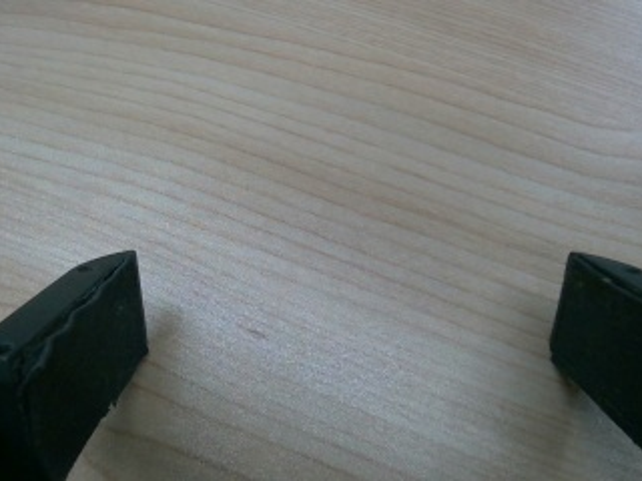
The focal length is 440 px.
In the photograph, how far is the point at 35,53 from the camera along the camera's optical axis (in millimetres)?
136

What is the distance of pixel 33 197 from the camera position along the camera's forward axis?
0.11 meters

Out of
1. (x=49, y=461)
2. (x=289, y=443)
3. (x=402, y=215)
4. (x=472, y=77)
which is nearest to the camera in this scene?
(x=49, y=461)

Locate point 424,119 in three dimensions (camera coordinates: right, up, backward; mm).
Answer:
(30, 35, -126)

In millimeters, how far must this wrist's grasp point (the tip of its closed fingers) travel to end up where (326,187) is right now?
21

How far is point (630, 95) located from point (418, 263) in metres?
0.09

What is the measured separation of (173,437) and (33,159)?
85 mm

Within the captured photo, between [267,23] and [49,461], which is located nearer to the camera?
[49,461]

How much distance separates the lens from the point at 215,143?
0.12 metres

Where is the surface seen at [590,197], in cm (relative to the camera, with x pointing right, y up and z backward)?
(7.0, 1.1, -11.5)

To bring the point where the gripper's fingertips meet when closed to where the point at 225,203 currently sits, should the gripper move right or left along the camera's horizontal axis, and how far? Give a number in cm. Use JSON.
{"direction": "left", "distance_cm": 3.0}

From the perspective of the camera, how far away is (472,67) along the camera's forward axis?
13.6 cm

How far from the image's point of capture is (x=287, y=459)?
0.09 meters

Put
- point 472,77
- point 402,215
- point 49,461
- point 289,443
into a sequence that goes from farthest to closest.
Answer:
point 472,77 → point 402,215 → point 289,443 → point 49,461

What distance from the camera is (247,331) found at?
0.317 ft

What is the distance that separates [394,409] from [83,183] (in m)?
0.10

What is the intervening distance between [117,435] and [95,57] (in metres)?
0.11

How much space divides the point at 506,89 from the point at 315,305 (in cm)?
8.9

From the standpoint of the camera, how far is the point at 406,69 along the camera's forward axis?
135 mm

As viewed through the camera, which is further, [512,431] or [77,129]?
[77,129]

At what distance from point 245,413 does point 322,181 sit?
0.06 metres

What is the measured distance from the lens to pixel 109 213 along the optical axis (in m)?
0.11

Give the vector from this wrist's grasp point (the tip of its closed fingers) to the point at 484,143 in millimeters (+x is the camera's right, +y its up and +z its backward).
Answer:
(40, 33, -10)

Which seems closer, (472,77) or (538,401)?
(538,401)

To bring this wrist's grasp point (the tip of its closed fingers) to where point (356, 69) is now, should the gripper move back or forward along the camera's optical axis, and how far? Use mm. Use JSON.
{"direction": "forward", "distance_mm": 22}

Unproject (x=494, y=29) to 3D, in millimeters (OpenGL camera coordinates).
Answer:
(57, 70, -144)

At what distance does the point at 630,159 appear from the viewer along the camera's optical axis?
12.1 centimetres
